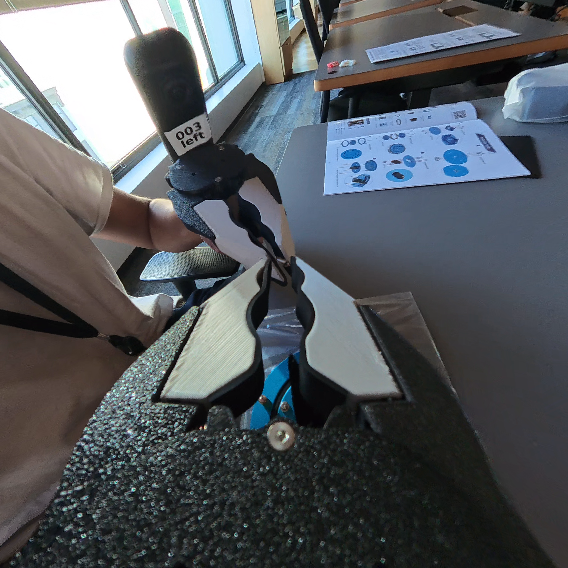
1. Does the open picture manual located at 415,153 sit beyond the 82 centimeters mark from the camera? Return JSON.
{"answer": false}
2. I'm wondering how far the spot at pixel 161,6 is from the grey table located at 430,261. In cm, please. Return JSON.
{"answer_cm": 354}
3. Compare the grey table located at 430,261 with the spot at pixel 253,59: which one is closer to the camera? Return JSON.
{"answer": "grey table located at 430,261"}
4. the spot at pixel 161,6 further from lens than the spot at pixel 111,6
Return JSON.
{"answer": true}
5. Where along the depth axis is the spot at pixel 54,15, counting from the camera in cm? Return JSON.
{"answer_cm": 146}
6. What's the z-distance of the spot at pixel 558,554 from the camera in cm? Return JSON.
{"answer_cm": 13}
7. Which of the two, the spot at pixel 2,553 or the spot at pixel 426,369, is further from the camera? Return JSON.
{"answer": "spot at pixel 2,553"}
